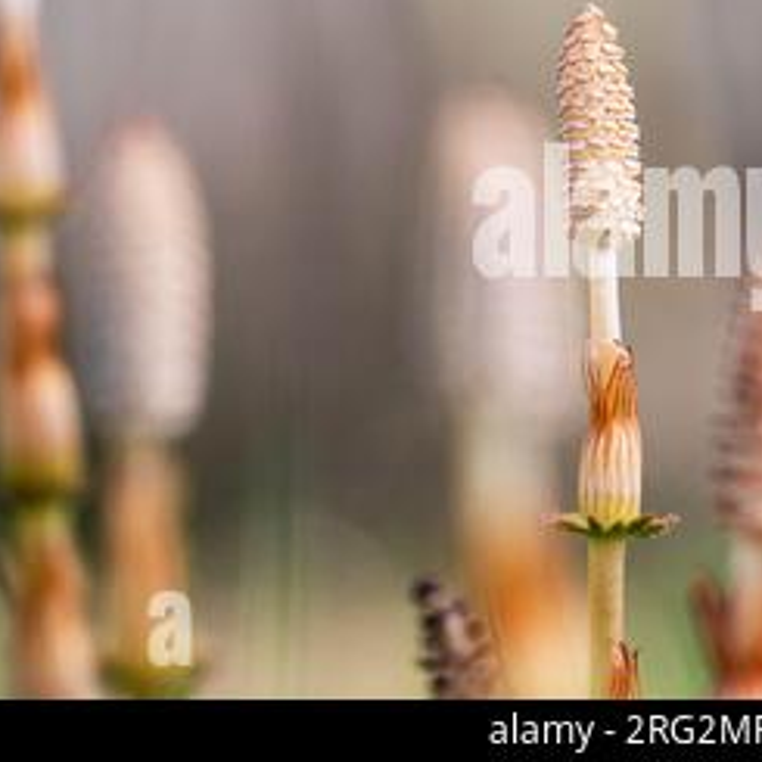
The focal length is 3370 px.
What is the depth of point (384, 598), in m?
0.373
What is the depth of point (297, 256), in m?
0.371
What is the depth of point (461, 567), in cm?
37.1
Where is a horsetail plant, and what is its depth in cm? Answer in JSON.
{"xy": [604, 349], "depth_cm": 35.5}
